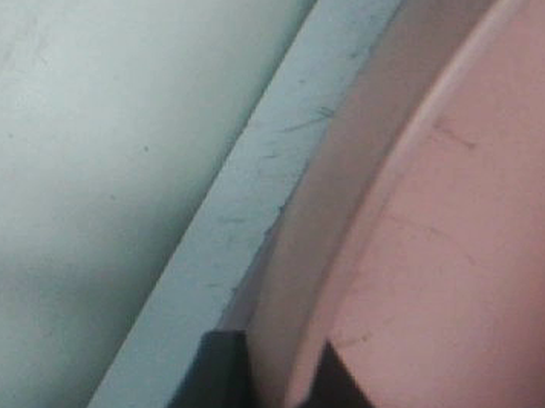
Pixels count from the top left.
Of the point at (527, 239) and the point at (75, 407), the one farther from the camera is the point at (75, 407).
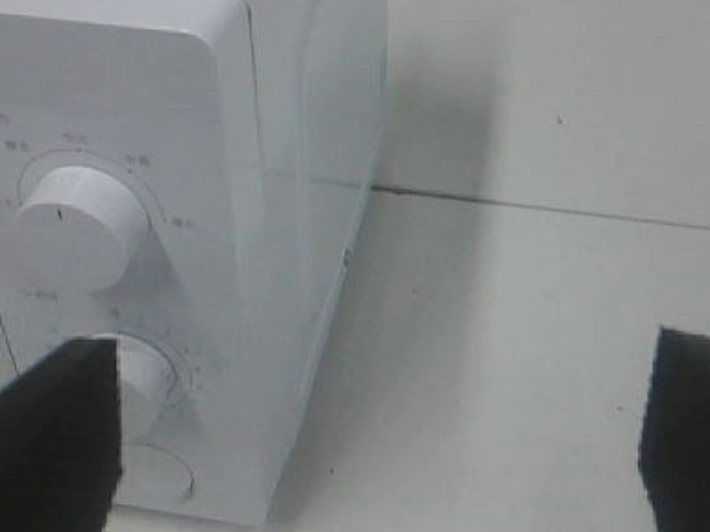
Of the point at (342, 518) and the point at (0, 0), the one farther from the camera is the point at (342, 518).
